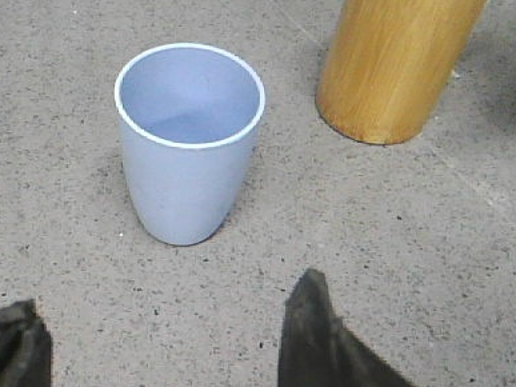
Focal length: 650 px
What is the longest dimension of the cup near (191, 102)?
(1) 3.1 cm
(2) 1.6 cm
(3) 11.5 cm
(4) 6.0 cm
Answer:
3
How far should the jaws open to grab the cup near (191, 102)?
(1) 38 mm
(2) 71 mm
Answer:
2
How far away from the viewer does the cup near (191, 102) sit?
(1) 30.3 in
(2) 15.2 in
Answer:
2
